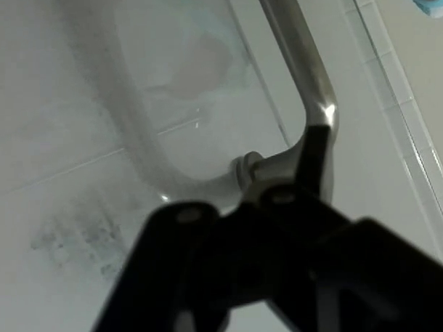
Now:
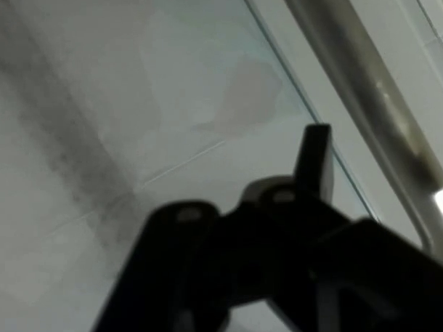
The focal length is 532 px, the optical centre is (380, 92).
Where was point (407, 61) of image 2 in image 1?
[348, 75]
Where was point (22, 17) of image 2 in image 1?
out of view
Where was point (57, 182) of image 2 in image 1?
[66, 48]
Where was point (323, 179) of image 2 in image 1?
on the gripper
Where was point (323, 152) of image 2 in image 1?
on the gripper
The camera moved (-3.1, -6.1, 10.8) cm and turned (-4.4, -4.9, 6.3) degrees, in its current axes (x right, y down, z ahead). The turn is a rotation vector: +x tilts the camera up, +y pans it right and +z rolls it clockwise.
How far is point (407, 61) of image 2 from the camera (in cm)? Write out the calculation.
Match in image 1: (348, 75)
Lens distortion: small
With the camera's turn undone = (348, 75) rotated by (4.4, 4.9, -6.3) degrees = (389, 35)
Disparity in y = 35 - 61 = -26 px
Pixels from centre = 35 - 92 = -57 px
Depth = (focal length * move down - pixels from centre * move ahead) / disparity = (532 * (-6.1) - (-57) * 10.8) / (-26) = (-3245.2 - (-615.6)) / (-26) = -2629.6 / (-26) = 101.1 cm
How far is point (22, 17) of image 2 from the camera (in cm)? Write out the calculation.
Match in image 1: out of view, so can't triangulate
Depth by eye: about 19.0 cm
